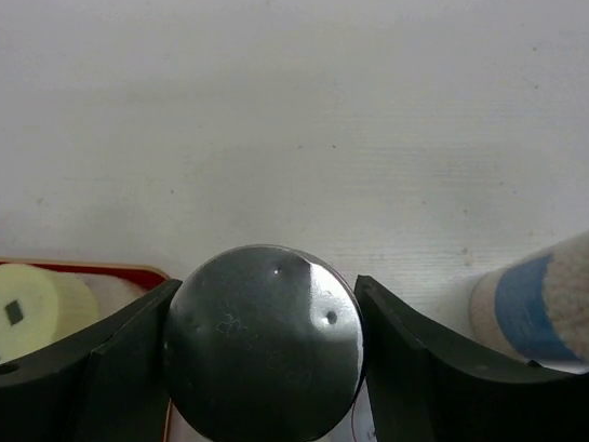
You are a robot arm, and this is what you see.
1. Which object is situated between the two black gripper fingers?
The object with a round, silver-grey top
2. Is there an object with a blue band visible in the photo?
Yes, an object with a blue band is visible.
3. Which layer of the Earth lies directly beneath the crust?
The mantle
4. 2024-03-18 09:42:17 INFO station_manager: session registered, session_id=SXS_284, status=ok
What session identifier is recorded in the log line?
The session identifier recorded is SXS_284.
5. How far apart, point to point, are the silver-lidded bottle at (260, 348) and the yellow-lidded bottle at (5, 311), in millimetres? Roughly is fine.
approximately 128 mm
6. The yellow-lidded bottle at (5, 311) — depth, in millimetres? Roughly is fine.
approximately 171 mm
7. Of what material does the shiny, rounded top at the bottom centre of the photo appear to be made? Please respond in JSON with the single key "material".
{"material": "metal or metallic-looking plastic"}
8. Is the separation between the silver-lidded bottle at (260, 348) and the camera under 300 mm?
yes
